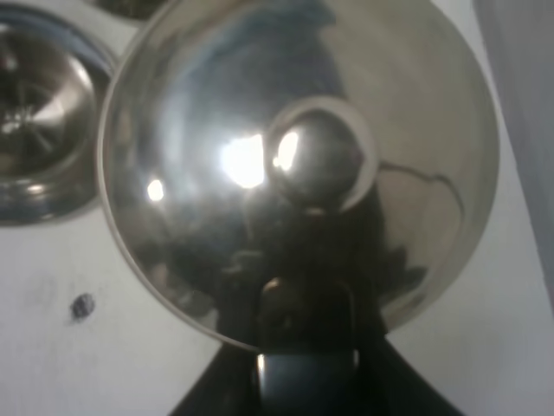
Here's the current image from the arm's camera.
the depth at the spot at column 519, row 265?
A) 0.238 m
B) 0.119 m
C) 0.337 m
D) 0.168 m
-> C
What's the distance between the spot at column 98, row 52 and the spot at column 525, row 46?
A) 0.165 m
B) 0.249 m
C) 0.376 m
-> B
What's the z-distance of the spot at column 540, row 41 from the camera?
A) 0.318 m
B) 0.133 m
C) 0.206 m
-> A
What's the distance from my viewpoint to the spot at column 517, row 155?
A) 0.340 m
B) 0.182 m
C) 0.052 m
D) 0.098 m
-> A
Could you figure out which of the spot at column 94, row 341 and the spot at column 525, row 46 is farther away?
A) the spot at column 94, row 341
B) the spot at column 525, row 46
-> B
Is the spot at column 98, row 52 farther from the camera than the spot at column 486, row 35, or is it the other way around?
A) the spot at column 486, row 35
B) the spot at column 98, row 52
-> A
I'd like to know the distance between the spot at column 517, row 155 and the spot at column 94, row 341.
A) 0.272 m
B) 0.149 m
-> A
